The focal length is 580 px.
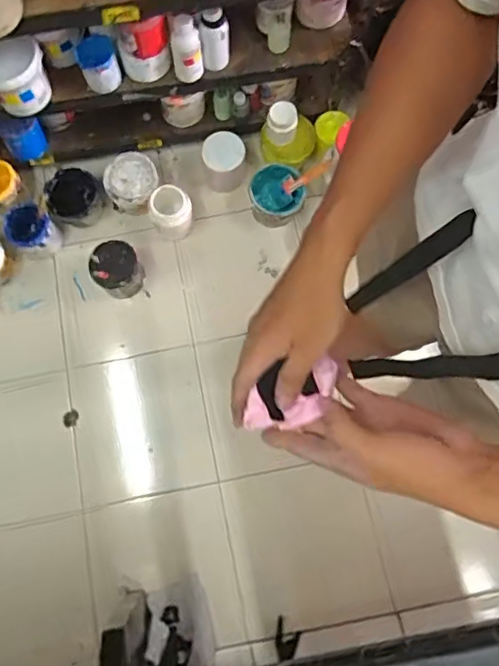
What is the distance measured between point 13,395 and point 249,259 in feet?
2.06

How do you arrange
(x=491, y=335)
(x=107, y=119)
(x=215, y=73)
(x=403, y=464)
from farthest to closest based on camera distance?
1. (x=107, y=119)
2. (x=215, y=73)
3. (x=491, y=335)
4. (x=403, y=464)

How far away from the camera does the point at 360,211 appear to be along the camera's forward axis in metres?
0.45

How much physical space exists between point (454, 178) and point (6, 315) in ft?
3.59

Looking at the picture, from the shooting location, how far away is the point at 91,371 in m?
1.33

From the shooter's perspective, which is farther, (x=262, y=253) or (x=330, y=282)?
(x=262, y=253)

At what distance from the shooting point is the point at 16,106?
103.8 centimetres

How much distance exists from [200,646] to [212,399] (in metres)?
0.47

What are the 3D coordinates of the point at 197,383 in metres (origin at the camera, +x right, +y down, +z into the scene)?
(-0.117, 0.096, 1.285)

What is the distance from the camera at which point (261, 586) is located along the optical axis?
1.30 m

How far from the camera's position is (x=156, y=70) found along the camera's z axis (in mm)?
1036

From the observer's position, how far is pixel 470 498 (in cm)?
43.0

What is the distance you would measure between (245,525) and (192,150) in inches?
33.52

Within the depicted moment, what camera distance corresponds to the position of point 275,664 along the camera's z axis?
1210mm

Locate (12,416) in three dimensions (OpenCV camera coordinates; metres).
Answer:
(-0.539, 0.175, 1.318)

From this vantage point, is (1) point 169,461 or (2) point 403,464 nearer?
(2) point 403,464

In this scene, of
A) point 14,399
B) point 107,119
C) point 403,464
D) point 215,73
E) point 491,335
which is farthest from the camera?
point 14,399

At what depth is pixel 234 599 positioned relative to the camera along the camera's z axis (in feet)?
4.25

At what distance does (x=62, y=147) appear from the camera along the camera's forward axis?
128.3cm

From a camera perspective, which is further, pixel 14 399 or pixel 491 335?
pixel 14 399

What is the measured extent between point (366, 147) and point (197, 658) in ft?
3.74

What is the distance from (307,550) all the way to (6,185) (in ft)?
3.42

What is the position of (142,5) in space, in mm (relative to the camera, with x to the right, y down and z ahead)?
(-170, -523, 826)
